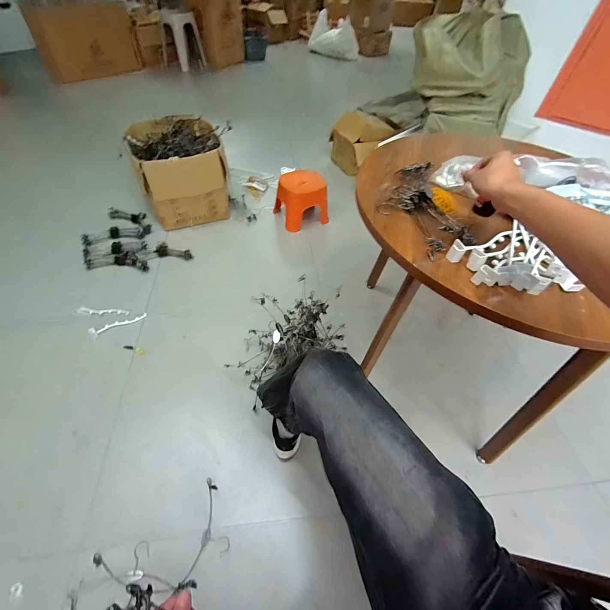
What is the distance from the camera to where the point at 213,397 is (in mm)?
1079

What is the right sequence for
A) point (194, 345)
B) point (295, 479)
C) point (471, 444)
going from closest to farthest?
1. point (295, 479)
2. point (471, 444)
3. point (194, 345)

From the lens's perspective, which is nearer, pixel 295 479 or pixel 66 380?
pixel 295 479

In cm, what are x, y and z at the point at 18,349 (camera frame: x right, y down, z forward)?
(-98.1, 15.3, 104.6)

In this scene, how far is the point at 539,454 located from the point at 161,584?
1.14m

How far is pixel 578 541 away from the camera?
86.9 centimetres

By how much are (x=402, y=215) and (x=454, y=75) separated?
1318 mm

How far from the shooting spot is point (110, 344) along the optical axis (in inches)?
45.80

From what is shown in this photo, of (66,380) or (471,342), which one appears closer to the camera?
(66,380)

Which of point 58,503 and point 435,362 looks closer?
point 58,503

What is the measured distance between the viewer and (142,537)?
823mm

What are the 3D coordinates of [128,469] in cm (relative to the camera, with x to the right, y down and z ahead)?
(-53.1, 49.5, 92.0)

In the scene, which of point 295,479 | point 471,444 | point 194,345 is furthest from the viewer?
point 194,345

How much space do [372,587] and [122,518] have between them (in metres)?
0.73

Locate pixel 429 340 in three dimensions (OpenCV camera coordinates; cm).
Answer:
(50.0, 14.4, 122.6)

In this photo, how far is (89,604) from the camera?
728mm

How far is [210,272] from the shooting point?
1360 mm

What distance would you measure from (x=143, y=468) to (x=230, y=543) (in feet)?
1.11

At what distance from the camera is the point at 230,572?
0.79 m

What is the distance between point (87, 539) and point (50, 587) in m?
0.17

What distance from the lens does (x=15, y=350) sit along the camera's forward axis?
1.04 meters

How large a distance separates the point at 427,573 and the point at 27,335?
137.4 cm

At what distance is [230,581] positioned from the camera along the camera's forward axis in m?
0.78
